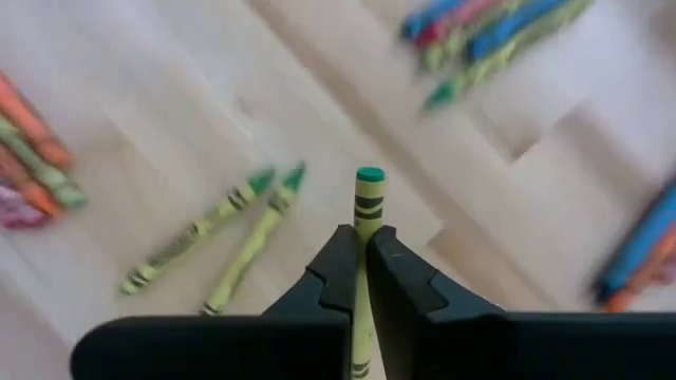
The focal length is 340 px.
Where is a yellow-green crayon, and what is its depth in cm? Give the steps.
Position in the image: (245, 193)
Opposite edges: (123, 292), (274, 169)
Size in pixels = sqrt((274 - 123)^2 + (292 - 169)^2) = 195 px
Actual size: about 9.2 cm
Distance from the camera = focal length * actual size / size in pixels = 340 * 9.2 / 195 = 16.0 cm
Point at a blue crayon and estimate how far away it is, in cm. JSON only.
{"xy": [499, 33], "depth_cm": 15.9}
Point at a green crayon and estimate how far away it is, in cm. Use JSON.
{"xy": [50, 175], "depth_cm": 16.2}
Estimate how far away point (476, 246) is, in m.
0.164
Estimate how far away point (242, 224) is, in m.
0.165
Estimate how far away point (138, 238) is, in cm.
16.6
